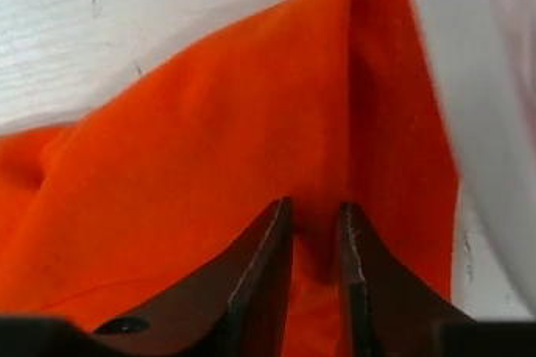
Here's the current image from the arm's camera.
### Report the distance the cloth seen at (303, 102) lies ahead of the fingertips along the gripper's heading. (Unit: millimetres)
About 14 millimetres.

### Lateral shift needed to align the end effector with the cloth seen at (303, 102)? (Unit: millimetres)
Left: 2 millimetres.

